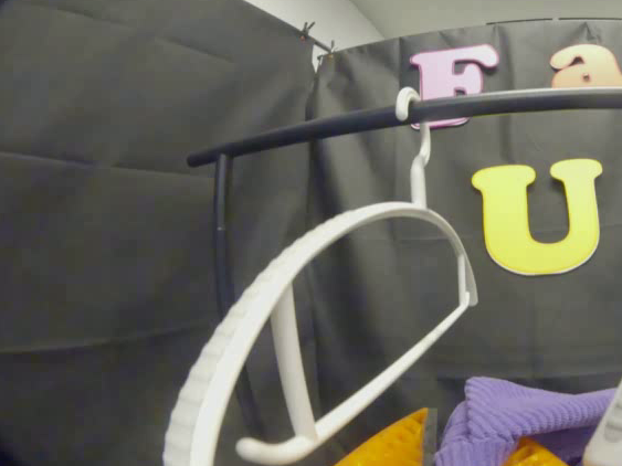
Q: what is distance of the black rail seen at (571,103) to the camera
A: 167 millimetres.
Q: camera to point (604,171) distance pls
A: 566 millimetres.
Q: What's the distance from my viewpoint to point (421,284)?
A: 758 millimetres.
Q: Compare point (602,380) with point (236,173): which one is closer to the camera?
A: Point (602,380).
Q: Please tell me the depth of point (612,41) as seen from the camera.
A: 595 millimetres.
